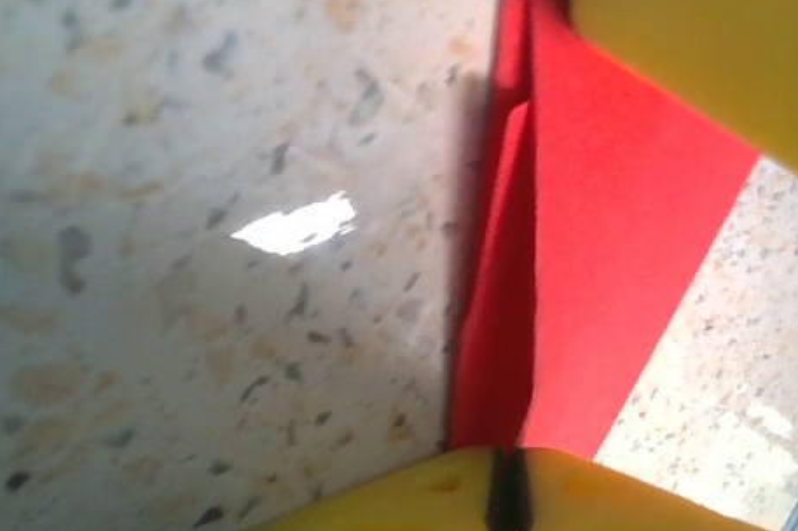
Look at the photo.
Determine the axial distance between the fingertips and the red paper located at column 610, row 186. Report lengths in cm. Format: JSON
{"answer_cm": 2.3}

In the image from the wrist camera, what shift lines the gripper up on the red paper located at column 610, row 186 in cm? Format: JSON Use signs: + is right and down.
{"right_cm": 1.4, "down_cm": -3.4}

